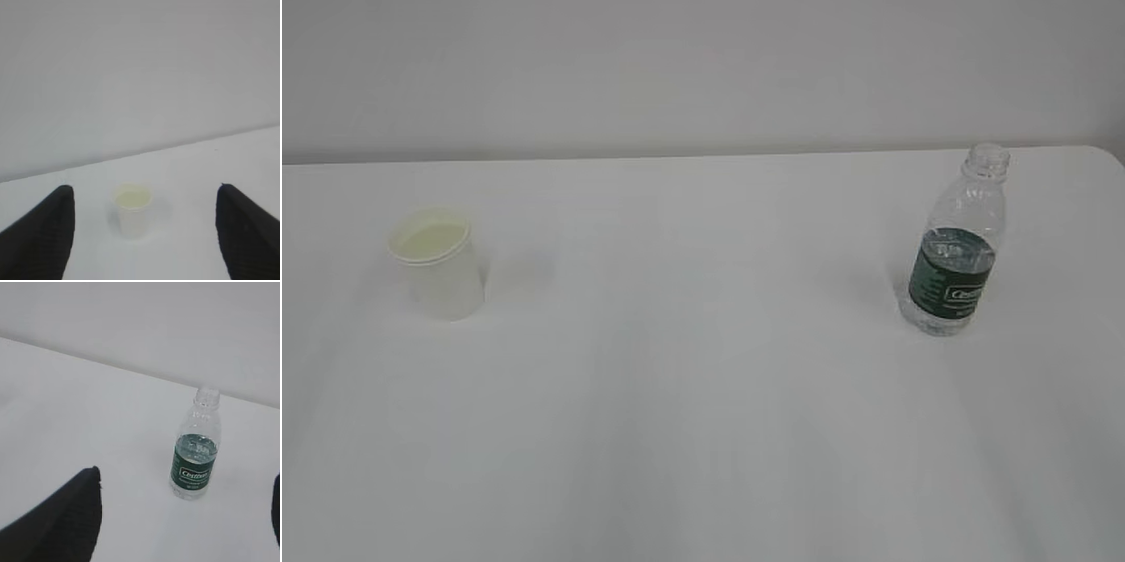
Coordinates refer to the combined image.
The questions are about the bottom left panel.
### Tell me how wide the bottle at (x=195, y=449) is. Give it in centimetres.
around 5.9 cm

